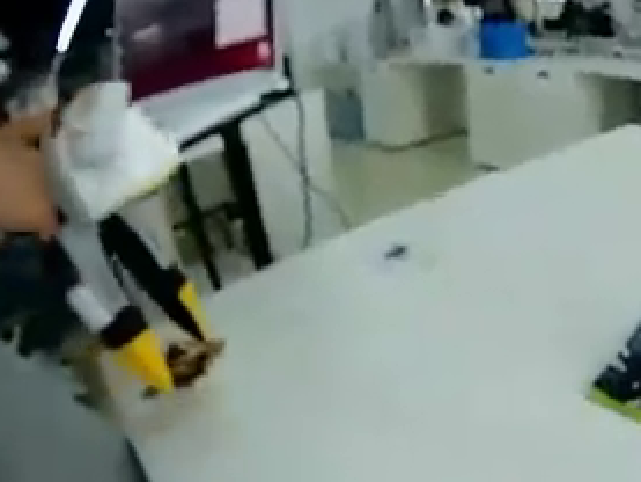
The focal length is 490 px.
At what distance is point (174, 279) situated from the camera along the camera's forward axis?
0.36 meters

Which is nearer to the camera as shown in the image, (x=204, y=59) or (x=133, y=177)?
(x=133, y=177)

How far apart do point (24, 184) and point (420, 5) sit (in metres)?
5.29

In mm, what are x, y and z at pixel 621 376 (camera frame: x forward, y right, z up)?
(279, 206, -92)

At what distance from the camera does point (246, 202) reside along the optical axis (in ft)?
2.67

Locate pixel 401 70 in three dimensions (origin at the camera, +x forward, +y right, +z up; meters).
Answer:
(3.600, 0.578, 1.340)

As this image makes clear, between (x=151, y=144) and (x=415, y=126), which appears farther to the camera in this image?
(x=415, y=126)

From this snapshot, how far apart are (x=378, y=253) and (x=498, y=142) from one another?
267.4cm

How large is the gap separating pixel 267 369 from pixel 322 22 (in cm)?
455.5

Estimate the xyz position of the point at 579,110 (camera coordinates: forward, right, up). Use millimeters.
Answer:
(2356, 1392, 775)

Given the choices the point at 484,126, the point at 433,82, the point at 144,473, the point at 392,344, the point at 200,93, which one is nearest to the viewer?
the point at 144,473

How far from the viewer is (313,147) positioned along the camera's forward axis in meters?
2.17

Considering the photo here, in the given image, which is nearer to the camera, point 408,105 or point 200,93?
point 200,93

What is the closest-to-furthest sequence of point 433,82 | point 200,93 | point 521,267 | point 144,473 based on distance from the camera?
point 144,473, point 521,267, point 200,93, point 433,82

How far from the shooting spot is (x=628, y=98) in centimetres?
258.2

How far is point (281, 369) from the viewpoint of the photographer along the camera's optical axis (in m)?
0.37

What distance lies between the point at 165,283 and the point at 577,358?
1.034 feet

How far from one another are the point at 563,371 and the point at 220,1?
0.59m

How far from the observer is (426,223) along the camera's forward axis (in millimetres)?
586

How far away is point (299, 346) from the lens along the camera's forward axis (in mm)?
398

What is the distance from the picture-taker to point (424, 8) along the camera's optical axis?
4.78 metres

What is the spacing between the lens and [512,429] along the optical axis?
266 mm

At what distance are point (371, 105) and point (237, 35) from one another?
11.324 feet
